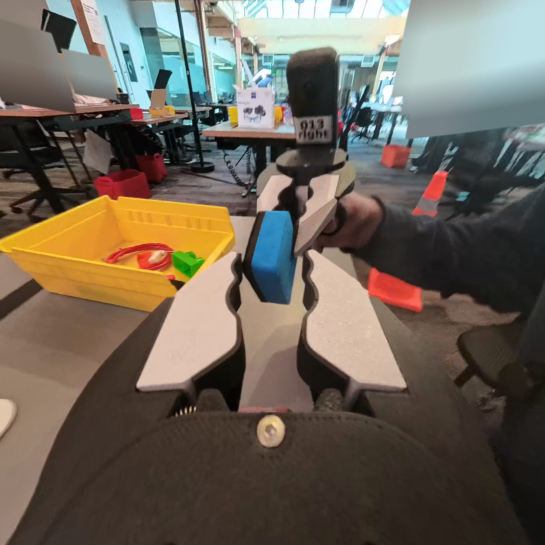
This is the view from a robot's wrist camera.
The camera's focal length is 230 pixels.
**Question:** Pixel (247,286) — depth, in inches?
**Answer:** 16.5in

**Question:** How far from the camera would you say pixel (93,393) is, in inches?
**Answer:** 2.4in

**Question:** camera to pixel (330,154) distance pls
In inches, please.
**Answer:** 9.4in

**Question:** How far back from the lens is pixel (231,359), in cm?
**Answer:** 6.9cm

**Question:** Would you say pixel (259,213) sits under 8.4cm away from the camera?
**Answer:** no

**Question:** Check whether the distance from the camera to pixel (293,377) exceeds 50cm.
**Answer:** no

